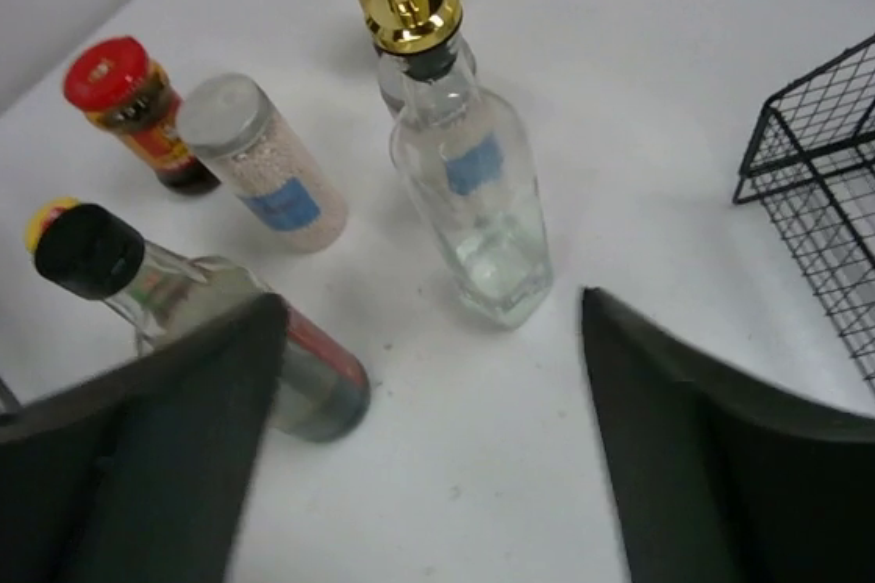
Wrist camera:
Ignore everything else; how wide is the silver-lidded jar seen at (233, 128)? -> roughly 2.1 inches
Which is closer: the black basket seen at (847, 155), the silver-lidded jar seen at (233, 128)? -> the silver-lidded jar
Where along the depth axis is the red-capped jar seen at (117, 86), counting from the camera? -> roughly 17.0 inches
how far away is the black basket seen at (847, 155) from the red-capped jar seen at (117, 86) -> roughly 20.4 inches
